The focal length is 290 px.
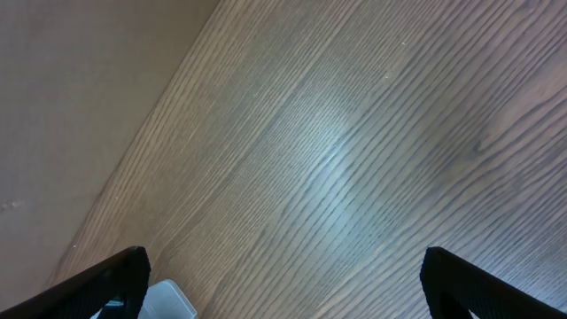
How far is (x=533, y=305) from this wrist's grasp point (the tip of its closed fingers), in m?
0.064

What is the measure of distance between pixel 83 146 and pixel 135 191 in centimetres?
10.5

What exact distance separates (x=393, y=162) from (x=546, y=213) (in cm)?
15.4

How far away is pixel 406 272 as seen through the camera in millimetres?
336

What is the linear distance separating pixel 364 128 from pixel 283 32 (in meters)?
0.163

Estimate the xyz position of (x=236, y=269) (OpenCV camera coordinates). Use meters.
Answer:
(-0.064, 0.159, 0.410)

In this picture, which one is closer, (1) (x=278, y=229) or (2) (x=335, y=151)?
(2) (x=335, y=151)

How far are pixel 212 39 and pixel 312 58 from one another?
15.1 centimetres

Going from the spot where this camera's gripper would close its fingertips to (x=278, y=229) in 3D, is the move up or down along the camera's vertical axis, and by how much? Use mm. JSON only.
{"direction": "down", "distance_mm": 60}

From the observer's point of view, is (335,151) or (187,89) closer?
(335,151)

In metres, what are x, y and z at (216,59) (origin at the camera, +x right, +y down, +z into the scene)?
(-0.091, -0.140, 0.407)

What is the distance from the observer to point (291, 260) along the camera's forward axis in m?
0.382

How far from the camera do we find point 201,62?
1.364ft

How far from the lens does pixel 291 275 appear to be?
0.383 m

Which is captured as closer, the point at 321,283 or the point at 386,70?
the point at 386,70

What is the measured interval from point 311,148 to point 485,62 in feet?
0.687

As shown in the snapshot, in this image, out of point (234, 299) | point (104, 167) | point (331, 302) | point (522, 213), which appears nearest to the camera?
point (522, 213)

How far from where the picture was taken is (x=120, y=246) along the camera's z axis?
0.482 m

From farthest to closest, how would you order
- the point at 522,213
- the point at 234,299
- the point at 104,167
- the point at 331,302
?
the point at 104,167 > the point at 234,299 > the point at 331,302 > the point at 522,213

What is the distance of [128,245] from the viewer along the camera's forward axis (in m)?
0.476

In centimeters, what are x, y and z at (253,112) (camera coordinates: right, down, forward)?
(-3.7, -6.3, 39.2)

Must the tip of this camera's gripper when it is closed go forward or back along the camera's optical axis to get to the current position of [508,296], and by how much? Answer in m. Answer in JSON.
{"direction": "back", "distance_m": 0.033}

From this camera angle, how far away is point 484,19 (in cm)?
30.1

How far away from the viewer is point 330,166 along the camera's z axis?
36.0 cm

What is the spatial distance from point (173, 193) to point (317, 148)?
0.235m

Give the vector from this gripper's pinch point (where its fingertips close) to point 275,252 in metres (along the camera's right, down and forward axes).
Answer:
(-0.008, 0.092, 0.294)

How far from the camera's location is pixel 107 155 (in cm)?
44.8
